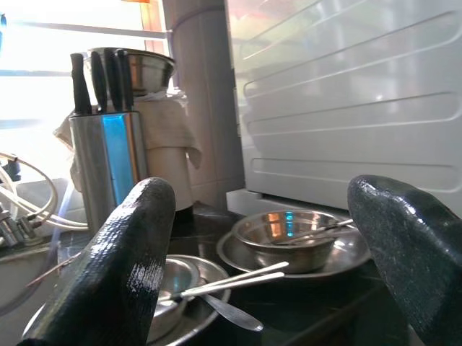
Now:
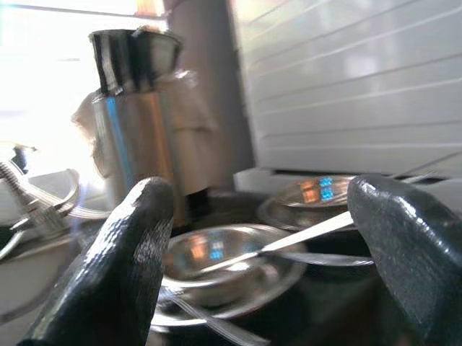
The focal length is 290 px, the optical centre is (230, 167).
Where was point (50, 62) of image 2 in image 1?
[51, 74]
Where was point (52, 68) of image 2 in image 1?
[51, 80]
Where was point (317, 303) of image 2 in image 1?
out of view
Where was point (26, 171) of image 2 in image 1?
[19, 178]
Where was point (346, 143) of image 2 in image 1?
[328, 174]
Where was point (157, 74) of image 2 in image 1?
[146, 92]
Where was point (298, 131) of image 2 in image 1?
[284, 157]
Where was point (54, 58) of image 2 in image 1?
[54, 71]
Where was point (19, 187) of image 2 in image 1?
out of view
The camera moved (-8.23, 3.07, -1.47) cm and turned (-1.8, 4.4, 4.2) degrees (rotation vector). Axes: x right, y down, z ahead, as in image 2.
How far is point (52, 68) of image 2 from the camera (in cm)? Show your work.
In image 1: (51, 80)
Lens distortion: small
Corrected for the turn = (51, 80) rotated by (1.8, -4.4, -4.2) degrees = (10, 80)
Parallax in x = 10 − 52 = -42 px
Pixels from centre = 10 − 230 = -220 px
Depth = (focal length × move right − pixels from centre × move ahead) ÷ parallax = (290 × (-8.23) − (-220) × (-1.47)) ÷ (-42) = (-2386.7 − 323.4) ÷ (-42) = -2710.1 ÷ (-42) = 64.5 cm
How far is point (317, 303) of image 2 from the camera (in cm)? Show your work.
In image 1: out of view, so can't triangulate
Estimated depth ≈ 25.3 cm
